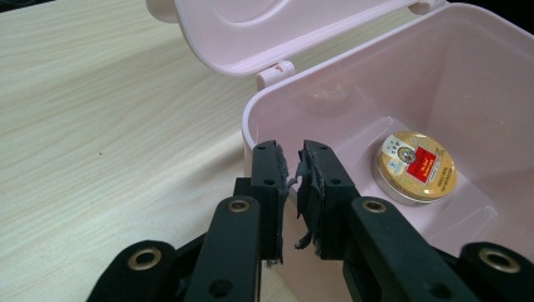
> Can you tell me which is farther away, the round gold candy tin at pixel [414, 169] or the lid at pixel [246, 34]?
The round gold candy tin.
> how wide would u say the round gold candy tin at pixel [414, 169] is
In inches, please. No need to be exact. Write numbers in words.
Three inches.
